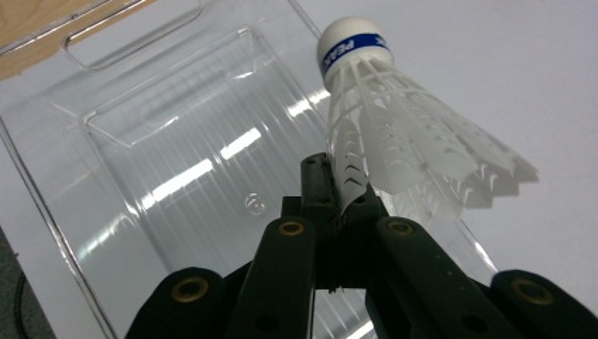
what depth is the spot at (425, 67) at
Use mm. 244 mm
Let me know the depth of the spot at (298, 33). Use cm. 24.5 cm
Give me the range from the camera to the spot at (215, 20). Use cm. 24.3 cm
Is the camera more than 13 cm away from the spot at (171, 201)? Yes
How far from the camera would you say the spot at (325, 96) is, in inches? 9.3 in
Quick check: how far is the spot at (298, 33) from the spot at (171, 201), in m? 0.162 m
